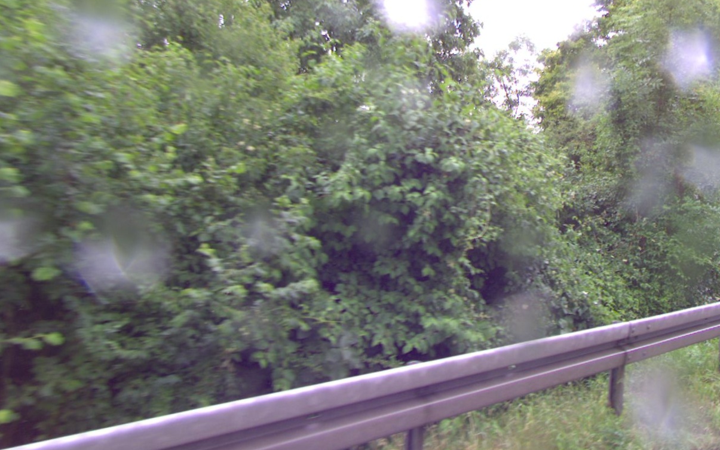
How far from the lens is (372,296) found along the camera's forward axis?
4845 millimetres

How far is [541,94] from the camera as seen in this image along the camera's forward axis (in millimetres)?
14464

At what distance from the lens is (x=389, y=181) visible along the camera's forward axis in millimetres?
4990

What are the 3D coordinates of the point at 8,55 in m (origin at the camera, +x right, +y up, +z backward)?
(-1.87, 0.87, -3.31)

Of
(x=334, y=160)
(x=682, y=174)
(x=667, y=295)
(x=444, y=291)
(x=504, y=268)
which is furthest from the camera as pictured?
(x=682, y=174)

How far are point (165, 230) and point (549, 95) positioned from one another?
12.2 metres

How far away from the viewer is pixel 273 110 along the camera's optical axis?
18.1 feet

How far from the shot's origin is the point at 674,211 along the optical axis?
25.9 ft

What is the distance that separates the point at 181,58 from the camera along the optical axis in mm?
4881

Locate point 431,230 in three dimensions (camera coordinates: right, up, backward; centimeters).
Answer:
(56, -4, -462)

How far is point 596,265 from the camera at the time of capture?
294 inches

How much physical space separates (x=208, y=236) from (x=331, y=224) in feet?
3.49

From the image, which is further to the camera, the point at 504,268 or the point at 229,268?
the point at 504,268

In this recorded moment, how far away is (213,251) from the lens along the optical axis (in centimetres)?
409

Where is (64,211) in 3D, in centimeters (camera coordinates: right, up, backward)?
(-154, 7, -322)

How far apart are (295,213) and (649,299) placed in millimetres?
5503

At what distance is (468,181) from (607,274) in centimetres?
388

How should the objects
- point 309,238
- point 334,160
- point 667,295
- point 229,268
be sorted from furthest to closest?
point 667,295 → point 334,160 → point 309,238 → point 229,268

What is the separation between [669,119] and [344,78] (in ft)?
18.0

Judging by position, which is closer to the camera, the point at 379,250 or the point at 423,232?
the point at 423,232

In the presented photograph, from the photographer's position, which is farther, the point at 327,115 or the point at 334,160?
the point at 327,115

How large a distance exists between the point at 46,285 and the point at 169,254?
3.48 ft

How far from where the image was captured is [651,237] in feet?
26.1
